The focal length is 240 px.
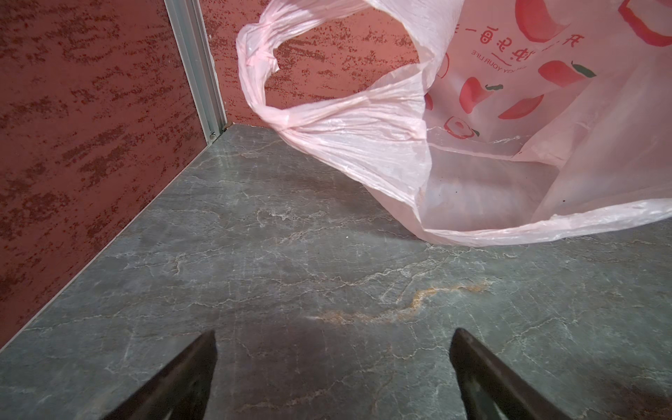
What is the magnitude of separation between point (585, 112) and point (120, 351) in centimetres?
54.8

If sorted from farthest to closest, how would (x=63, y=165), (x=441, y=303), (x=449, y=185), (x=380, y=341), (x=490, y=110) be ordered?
(x=490, y=110)
(x=449, y=185)
(x=63, y=165)
(x=441, y=303)
(x=380, y=341)

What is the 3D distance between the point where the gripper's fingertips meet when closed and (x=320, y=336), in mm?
104

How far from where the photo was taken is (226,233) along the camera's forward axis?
255 mm

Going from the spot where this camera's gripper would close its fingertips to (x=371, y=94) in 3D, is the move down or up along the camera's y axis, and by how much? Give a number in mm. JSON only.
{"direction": "up", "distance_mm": 104}

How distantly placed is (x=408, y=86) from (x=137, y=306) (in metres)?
0.252

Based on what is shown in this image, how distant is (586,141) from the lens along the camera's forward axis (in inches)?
9.81

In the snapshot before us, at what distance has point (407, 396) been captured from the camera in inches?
6.47

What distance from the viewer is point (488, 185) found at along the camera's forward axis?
0.352 m

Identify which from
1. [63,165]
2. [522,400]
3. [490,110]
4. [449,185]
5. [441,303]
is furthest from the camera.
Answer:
[490,110]

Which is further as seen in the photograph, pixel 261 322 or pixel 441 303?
pixel 441 303

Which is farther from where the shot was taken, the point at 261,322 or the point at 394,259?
the point at 394,259

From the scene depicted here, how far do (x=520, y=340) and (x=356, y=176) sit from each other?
198mm

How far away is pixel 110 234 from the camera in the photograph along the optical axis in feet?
0.977

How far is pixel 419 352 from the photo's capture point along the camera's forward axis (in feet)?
0.606

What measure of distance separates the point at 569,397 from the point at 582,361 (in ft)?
0.117

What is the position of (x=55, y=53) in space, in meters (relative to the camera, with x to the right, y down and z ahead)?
(-0.261, -0.136, 0.221)

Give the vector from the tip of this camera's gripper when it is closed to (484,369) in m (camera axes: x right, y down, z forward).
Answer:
(0.048, -0.003, -0.020)

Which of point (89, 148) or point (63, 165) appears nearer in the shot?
point (63, 165)

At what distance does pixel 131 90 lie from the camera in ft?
0.983

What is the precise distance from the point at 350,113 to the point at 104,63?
12.55 inches

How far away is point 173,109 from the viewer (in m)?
0.371

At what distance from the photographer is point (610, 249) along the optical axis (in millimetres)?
274

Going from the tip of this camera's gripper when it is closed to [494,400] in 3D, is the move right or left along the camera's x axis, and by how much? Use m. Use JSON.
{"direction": "right", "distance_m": 0.049}

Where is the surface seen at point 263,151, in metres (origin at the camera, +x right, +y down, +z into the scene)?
(-0.111, -0.084, 0.374)

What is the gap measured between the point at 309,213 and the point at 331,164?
0.160 m

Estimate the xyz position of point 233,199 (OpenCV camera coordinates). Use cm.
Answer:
(-12.3, -1.0, 29.4)
